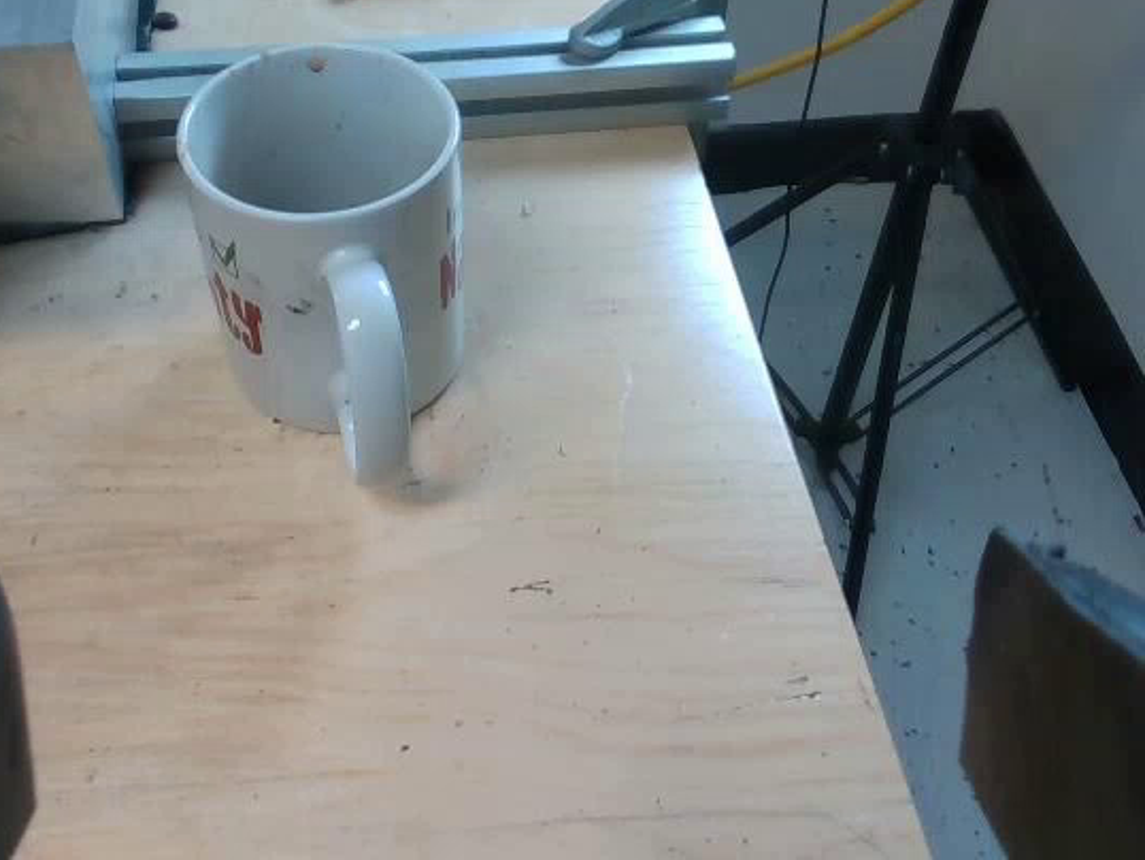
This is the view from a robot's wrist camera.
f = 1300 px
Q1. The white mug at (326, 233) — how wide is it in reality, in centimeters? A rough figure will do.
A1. 8

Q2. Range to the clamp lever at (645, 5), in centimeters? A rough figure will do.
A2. 52

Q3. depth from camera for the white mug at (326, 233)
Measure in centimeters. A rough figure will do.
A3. 36

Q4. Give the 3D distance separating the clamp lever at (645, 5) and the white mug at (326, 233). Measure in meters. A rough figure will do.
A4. 0.22

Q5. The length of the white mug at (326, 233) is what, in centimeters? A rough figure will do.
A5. 12

